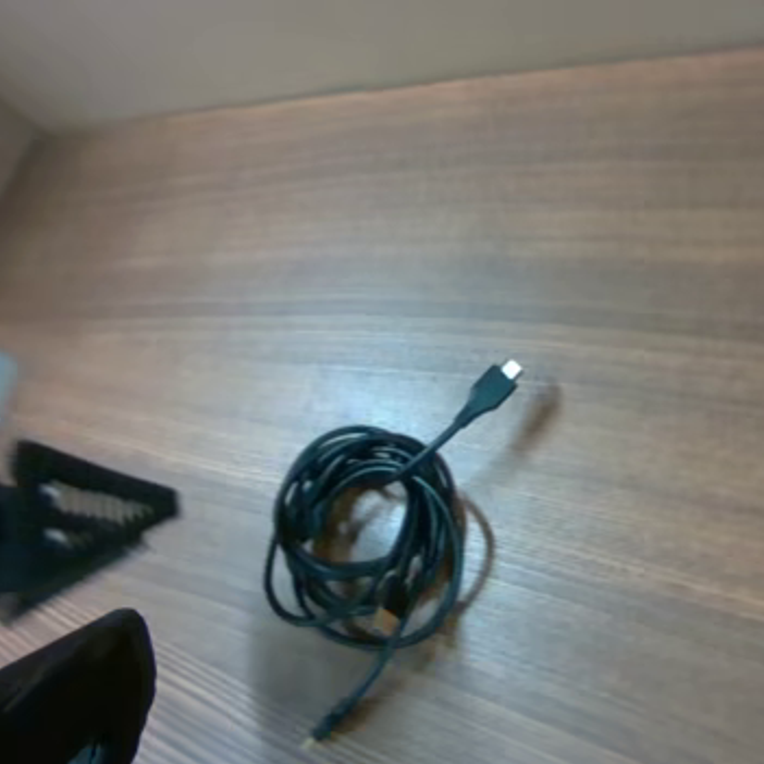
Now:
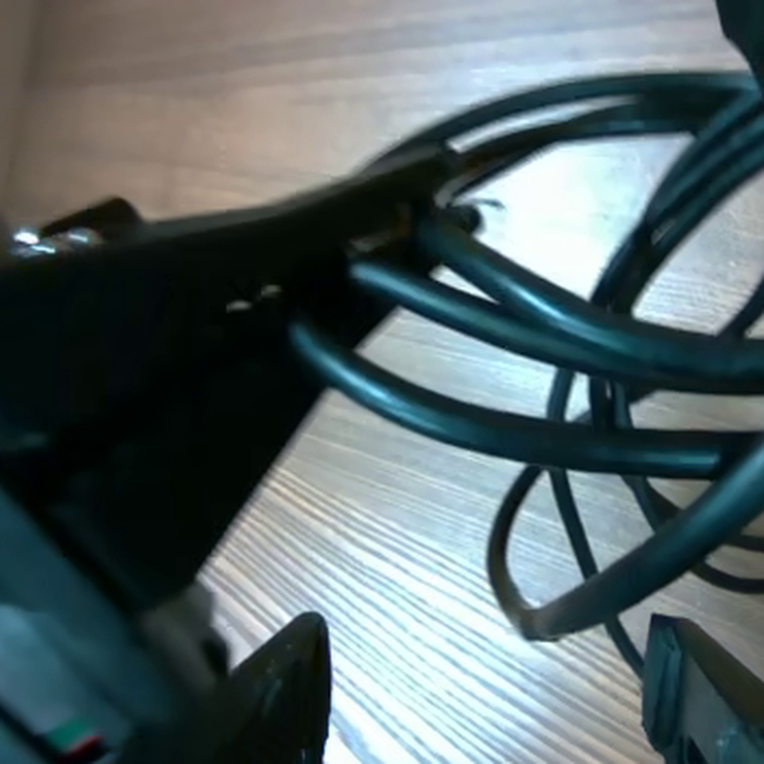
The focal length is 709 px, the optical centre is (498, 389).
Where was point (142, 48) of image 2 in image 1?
[26, 301]
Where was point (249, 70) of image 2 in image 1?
[98, 321]
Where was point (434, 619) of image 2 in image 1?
hidden
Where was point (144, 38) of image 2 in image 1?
[30, 294]
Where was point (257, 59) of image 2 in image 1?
[105, 315]
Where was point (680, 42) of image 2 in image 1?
[339, 325]
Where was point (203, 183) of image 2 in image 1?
[46, 391]
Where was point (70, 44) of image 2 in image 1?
out of view
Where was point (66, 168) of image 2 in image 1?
out of view
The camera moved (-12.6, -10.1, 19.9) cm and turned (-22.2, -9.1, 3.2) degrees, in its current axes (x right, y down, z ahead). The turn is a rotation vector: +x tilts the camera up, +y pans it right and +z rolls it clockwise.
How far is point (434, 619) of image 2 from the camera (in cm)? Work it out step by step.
In image 1: hidden, so can't triangulate
Depth by eye ≈ 36.4 cm
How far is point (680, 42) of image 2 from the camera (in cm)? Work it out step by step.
In image 1: (339, 325)
Lens distortion: small
With the camera's turn undone = (339, 325) rotated by (22.2, 9.1, -3.2) degrees = (432, 35)
Shift in x = 432 - 680 = -248 px
Pixels from centre = 432 - 498 = -66 px
Depth = (focal length · move right - pixels from centre · move ahead) / shift = (709 · (-12.6) - (-66) · 19.9) / (-248) = (-8933.4 - (-1313.4)) / (-248) = -7620 / (-248) = 30.7 cm
